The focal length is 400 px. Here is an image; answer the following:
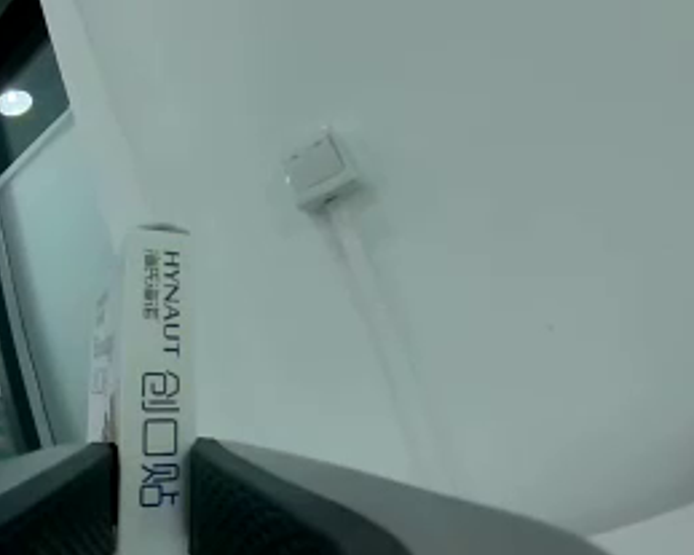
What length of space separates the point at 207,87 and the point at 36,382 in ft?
4.044

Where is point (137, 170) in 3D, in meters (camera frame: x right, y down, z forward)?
(-0.338, -0.184, 0.604)

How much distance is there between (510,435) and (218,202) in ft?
1.612

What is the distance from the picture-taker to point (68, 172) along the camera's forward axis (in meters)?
1.064

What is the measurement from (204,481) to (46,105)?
5.171ft

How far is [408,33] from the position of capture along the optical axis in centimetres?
51.5

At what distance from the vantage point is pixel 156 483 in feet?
0.310

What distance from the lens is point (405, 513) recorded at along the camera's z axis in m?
0.082

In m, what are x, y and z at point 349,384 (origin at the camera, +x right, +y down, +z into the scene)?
(0.007, 0.139, 0.550)

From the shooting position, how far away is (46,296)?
1.110 m

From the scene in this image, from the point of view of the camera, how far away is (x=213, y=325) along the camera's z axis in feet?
1.923

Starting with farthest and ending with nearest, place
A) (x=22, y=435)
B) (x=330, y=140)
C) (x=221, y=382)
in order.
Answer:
(x=22, y=435) → (x=221, y=382) → (x=330, y=140)

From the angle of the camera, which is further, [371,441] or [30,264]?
[30,264]

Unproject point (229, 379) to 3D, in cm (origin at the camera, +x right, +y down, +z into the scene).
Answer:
(-16.5, 15.4, 58.3)

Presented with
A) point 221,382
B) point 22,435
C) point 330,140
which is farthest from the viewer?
point 22,435

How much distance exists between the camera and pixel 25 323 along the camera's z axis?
1141 millimetres

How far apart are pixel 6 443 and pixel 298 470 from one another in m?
1.715

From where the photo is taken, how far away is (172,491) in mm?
97

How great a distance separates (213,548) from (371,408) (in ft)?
1.530

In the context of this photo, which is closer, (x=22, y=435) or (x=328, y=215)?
(x=328, y=215)

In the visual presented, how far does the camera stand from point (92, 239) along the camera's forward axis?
104.6 cm

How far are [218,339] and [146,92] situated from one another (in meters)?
0.442

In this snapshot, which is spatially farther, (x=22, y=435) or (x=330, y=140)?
(x=22, y=435)
